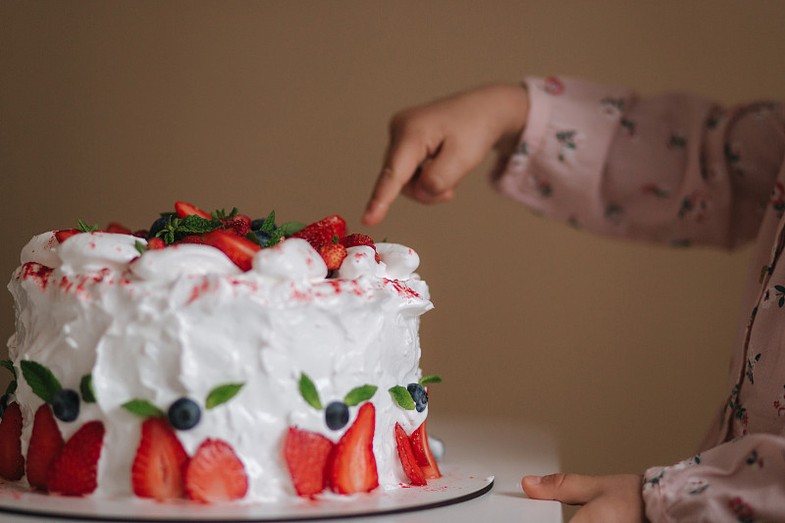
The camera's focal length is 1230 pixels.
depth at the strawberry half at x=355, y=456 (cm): 54
